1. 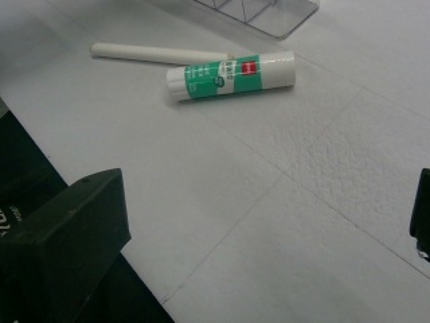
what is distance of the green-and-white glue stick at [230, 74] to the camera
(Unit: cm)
The camera is separated from the green-and-white glue stick at [230, 74] by 21.3 cm.
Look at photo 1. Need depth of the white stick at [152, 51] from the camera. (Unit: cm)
From the look of it, the white stick at [152, 51] is 26.6 cm from the camera.
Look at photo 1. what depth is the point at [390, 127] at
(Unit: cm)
Along the camera's viewing axis, the point at [390, 127] is 18.7 cm out.
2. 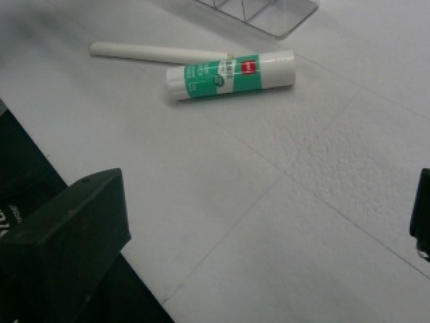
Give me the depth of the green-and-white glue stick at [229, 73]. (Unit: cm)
Relative to the camera, the green-and-white glue stick at [229, 73] sits at a depth of 21.3 cm.
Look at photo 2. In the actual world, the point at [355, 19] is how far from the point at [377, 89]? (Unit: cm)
In the real scene, the point at [355, 19] and the point at [377, 89] are separated by 8.1 cm, point to point.
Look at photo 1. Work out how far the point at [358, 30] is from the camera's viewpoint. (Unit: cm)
The range from the camera to the point at [358, 30] is 23.7 cm.
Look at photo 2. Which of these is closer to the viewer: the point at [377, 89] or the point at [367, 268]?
Of the point at [377, 89] and the point at [367, 268], nearest the camera position is the point at [367, 268].
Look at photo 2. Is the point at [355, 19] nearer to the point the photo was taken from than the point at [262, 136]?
No
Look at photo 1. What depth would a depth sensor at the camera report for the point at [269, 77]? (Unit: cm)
The camera sees the point at [269, 77] at a depth of 21.1 cm.
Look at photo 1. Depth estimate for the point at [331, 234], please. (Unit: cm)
The range from the camera to the point at [331, 234] is 16.4 cm.
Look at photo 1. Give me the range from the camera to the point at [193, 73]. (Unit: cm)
The camera is separated from the point at [193, 73] by 22.0 cm.
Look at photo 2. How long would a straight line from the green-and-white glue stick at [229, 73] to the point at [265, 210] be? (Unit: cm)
The 3D distance between the green-and-white glue stick at [229, 73] and the point at [265, 210] comes to 10.2 cm.
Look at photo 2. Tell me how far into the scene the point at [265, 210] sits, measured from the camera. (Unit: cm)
The photo places the point at [265, 210] at a depth of 18.1 cm.
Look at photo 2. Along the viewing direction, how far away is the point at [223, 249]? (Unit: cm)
The point at [223, 249] appears at a camera distance of 17.6 cm.
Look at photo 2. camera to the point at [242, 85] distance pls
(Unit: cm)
Looking through the camera, the point at [242, 85] is about 21.7 cm away.
